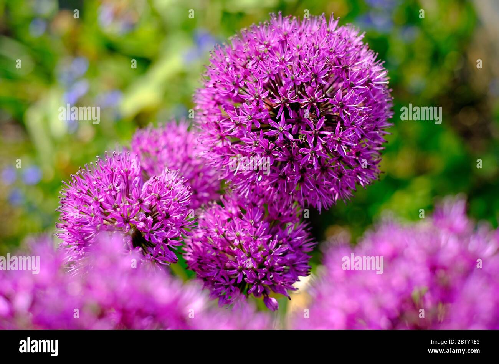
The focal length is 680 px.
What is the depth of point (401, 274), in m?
0.327
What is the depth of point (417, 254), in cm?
34.4
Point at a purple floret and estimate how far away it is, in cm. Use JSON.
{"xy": [295, 111], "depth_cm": 33.2}
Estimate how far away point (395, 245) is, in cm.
36.6
